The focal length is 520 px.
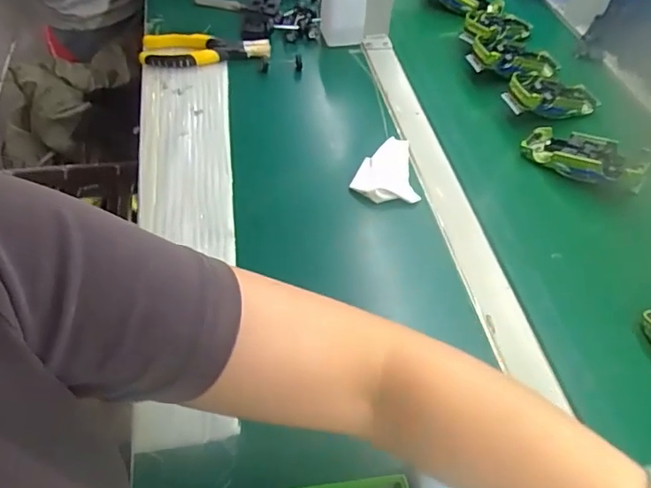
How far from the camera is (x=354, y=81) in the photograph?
2.282ft

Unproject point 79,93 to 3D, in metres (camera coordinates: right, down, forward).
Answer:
(-0.446, -0.273, 0.945)

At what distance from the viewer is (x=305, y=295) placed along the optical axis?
11.40 inches

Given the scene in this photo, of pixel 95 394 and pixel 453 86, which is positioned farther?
pixel 453 86

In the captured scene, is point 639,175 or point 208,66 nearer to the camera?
point 639,175

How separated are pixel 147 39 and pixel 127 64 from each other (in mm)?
357

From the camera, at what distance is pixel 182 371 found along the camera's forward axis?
24.3 centimetres

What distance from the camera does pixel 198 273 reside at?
25.6 cm

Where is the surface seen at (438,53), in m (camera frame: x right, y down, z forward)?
(0.172, -0.291, 0.793)

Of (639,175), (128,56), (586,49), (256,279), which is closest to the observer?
(256,279)

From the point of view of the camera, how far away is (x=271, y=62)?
0.699m

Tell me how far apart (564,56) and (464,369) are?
66.0 centimetres

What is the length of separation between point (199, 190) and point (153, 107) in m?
0.148

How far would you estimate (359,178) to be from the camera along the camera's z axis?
0.561 meters

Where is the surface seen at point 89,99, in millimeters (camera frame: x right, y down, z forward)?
(-429, -264, 951)

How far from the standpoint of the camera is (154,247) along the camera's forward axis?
0.252 m

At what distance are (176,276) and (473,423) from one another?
0.170 meters

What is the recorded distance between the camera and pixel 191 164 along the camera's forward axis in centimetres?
58.0

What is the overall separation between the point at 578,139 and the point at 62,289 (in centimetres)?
57.4

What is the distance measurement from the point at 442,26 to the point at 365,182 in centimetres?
41.1

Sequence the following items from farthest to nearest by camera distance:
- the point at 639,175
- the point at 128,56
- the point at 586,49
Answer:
the point at 128,56, the point at 586,49, the point at 639,175

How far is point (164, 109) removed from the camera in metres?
0.635

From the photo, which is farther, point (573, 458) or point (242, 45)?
point (242, 45)
